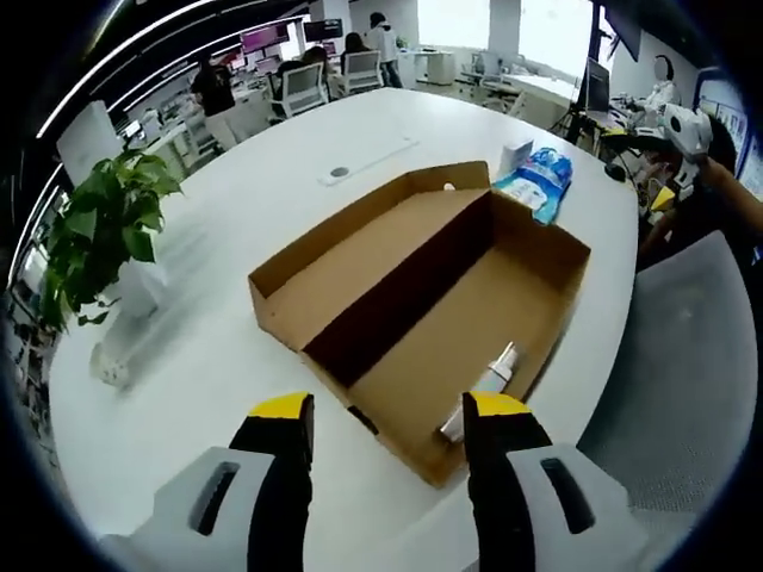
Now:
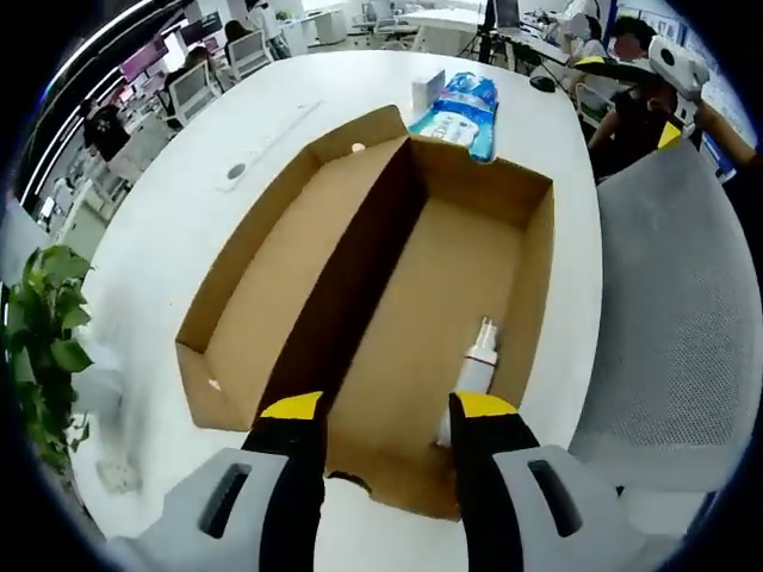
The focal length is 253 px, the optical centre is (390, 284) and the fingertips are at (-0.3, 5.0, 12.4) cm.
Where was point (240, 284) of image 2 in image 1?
[316, 261]
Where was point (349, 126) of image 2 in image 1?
[446, 169]
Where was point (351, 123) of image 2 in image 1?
[448, 166]
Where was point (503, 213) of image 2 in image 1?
[548, 271]
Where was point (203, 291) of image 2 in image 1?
[284, 252]
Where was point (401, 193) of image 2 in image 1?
[472, 234]
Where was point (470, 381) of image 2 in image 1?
[485, 387]
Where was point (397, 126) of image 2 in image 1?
[483, 180]
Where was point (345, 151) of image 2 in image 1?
[437, 187]
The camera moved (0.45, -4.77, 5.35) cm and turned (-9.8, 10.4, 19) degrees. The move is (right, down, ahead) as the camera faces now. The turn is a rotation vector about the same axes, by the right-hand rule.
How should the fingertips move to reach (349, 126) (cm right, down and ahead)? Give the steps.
Same point in image 1: (446, 169)
Lens distortion: too large to triangulate
Estimated depth ~ 24.5 cm
Right of the camera ~ -4.6 cm
Down from the camera ~ -17.9 cm
Offset = (right, down, depth) - fingertips = (-4.6, -17.9, 24.5) - (-0.3, 5.0, 12.4) = (-4.3, -22.9, 12.1) cm
Would closing now pinch that exact spot? no
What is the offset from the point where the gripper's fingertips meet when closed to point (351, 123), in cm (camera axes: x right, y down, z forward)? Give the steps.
Same point in image 1: (448, 166)
Lens distortion: too large to triangulate
Estimated depth ~ 24.0 cm
Right of the camera ~ -4.4 cm
Down from the camera ~ -18.1 cm
Offset = (right, down, depth) - fingertips = (-4.4, -18.1, 24.0) - (-0.3, 5.0, 12.4) = (-4.1, -23.1, 11.6) cm
Would closing now pinch that exact spot? no
